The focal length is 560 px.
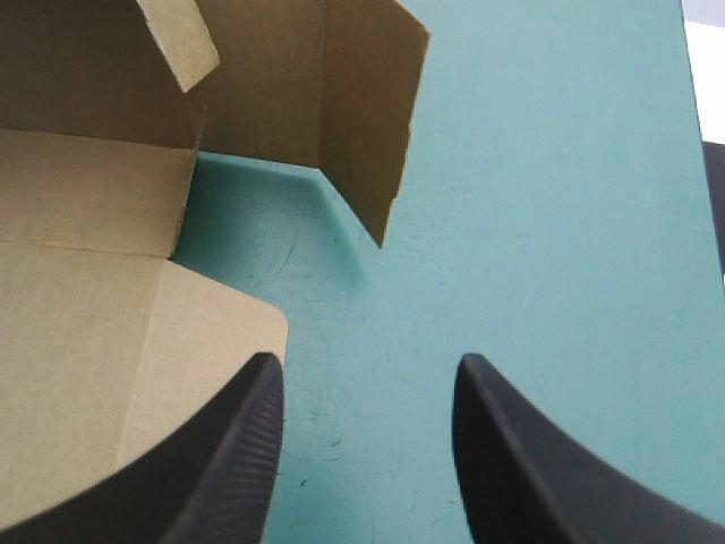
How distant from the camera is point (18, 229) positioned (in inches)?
16.76

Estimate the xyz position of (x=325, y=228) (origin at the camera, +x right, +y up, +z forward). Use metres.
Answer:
(-0.030, 0.014, 0.460)

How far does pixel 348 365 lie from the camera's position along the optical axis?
0.416m

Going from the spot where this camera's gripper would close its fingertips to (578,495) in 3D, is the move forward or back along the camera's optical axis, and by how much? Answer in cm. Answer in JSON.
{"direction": "back", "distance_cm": 5.2}

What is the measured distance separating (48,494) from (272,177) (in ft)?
0.898

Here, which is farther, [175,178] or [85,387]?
[175,178]

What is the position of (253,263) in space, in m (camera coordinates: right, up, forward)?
(-0.085, -0.014, 0.439)

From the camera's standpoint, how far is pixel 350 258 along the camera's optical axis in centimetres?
45.1

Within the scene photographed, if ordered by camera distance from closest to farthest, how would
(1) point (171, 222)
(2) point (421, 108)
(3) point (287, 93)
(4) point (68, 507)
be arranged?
1. (4) point (68, 507)
2. (3) point (287, 93)
3. (1) point (171, 222)
4. (2) point (421, 108)

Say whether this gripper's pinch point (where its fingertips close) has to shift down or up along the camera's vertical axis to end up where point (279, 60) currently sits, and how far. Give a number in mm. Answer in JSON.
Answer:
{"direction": "up", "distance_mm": 149}

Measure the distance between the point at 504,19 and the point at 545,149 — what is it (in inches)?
6.21

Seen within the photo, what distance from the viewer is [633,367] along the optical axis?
444 millimetres

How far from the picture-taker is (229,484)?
8.1 cm

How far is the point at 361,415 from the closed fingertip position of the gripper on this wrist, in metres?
0.295

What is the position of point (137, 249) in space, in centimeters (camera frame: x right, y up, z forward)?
(-17.1, -0.3, 43.0)

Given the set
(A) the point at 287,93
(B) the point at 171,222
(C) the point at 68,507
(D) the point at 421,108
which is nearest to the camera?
(C) the point at 68,507

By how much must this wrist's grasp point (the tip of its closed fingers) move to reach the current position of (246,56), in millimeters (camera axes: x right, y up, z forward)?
(-74, 152, 234)

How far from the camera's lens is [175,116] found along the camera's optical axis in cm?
41.9

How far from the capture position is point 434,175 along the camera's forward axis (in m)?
0.495

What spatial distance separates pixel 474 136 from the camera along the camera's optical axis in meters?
0.517

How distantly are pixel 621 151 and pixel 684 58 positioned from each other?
156 mm

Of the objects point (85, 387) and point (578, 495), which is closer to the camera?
point (578, 495)

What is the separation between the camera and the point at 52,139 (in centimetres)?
45.8

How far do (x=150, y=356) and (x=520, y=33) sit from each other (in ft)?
1.529

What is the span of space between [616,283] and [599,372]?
0.262 ft

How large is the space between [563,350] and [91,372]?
1.147 feet

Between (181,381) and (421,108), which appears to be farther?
(421,108)
